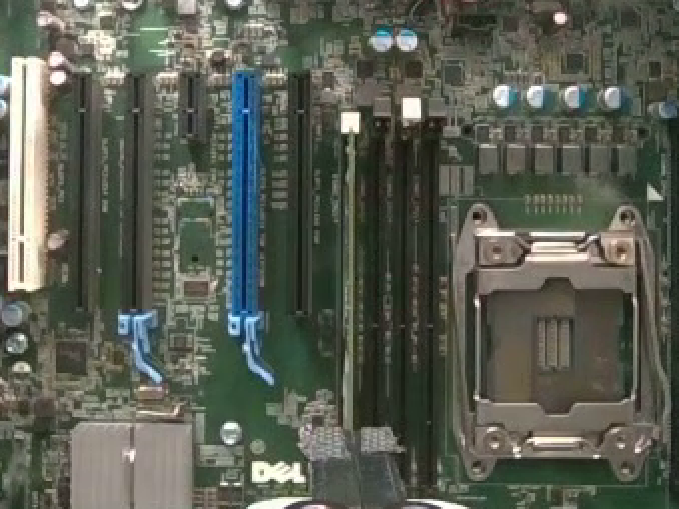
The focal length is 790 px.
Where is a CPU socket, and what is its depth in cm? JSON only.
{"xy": [549, 307], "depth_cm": 29.7}
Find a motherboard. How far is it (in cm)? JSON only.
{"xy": [287, 213], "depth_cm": 30.3}
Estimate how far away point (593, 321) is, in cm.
29.7
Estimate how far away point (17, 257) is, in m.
0.292
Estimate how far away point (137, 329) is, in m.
0.289
